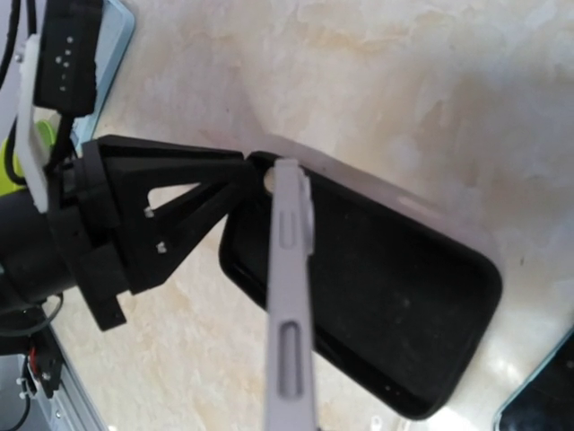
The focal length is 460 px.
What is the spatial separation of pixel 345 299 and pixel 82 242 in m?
0.12

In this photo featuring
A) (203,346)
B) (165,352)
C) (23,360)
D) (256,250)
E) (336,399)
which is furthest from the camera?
(23,360)

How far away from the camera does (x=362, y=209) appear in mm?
206

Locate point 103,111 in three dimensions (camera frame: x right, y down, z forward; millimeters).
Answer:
(-174, -101, 422)

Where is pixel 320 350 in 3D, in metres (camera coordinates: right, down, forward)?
(0.018, 0.065, 0.216)

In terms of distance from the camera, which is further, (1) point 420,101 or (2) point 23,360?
(2) point 23,360

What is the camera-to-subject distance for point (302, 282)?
0.09 meters

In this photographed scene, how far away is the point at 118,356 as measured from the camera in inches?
14.93

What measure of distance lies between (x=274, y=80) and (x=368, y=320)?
0.468 ft

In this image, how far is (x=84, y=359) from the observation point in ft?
1.43

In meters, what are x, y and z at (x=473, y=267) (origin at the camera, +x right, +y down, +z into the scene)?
(0.074, 0.020, 0.169)

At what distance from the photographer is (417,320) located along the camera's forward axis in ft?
0.61

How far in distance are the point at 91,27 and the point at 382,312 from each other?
0.17 m

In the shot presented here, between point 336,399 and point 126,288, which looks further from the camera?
point 336,399

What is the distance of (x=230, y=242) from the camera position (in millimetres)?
270

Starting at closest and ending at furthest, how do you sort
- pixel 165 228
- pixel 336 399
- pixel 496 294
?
pixel 496 294
pixel 336 399
pixel 165 228

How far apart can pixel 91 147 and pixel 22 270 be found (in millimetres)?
69

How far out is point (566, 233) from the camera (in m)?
0.15

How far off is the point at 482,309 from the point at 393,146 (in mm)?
81

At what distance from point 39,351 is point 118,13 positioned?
39.7cm

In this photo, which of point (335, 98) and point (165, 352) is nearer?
point (335, 98)

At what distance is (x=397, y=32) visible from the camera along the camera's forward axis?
0.661ft

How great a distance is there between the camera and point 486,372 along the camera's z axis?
0.17m
